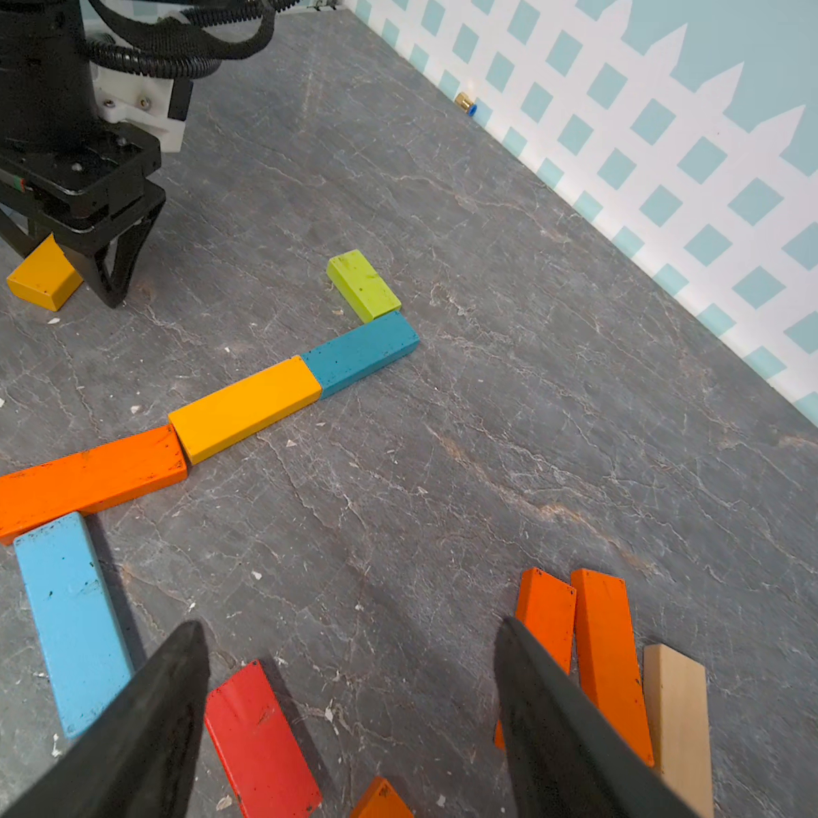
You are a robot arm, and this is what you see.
Q: how much to nudge the hand left or right for the red block at (258,737)
A rough figure will do.
A: 0.04 meters to the left
Q: What's the approach-axis offset to the red block at (258,737) from the fingertips? A rough figure will do.
A: 0.06 meters
